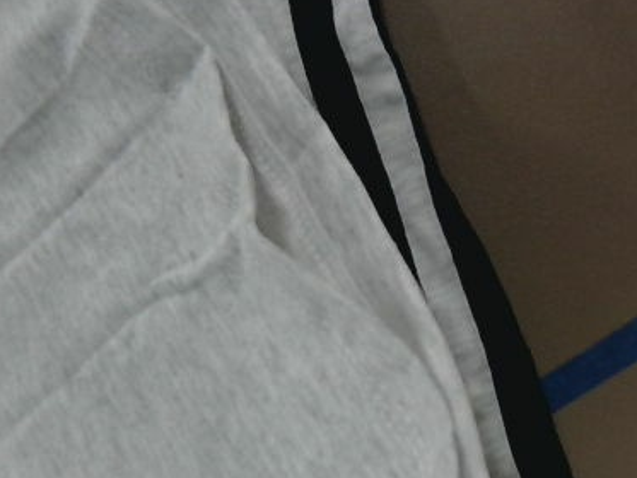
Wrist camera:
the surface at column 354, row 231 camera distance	21.2 centimetres
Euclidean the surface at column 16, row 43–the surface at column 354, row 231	10.9 centimetres
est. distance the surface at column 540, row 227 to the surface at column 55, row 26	14.4 centimetres
